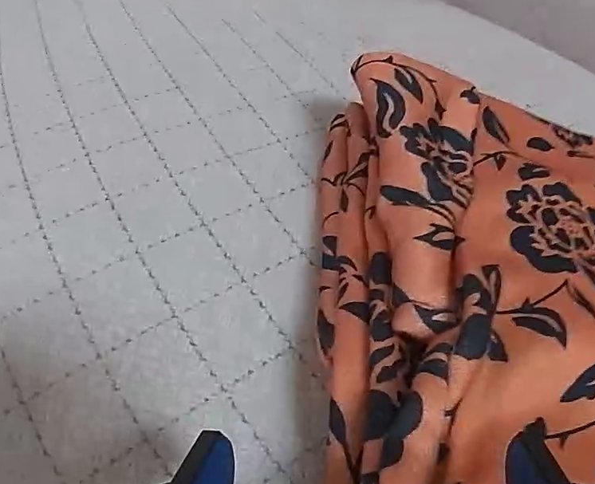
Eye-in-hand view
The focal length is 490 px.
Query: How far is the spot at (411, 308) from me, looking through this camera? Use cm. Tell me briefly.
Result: Relative to the camera, the spot at (411, 308) sits at a depth of 17.5 centimetres.
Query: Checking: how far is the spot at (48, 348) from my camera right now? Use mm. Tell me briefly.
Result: The spot at (48, 348) appears at a camera distance of 175 millimetres.
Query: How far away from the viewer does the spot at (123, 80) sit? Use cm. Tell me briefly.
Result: Looking through the camera, the spot at (123, 80) is about 29.9 centimetres away.
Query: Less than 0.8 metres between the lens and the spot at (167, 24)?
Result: yes
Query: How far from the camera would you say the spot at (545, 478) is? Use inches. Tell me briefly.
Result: From the viewpoint of this photo, the spot at (545, 478) is 3.1 inches away.
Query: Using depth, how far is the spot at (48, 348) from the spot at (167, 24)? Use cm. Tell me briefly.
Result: From the spot at (48, 348) to the spot at (167, 24) it is 28.8 centimetres.
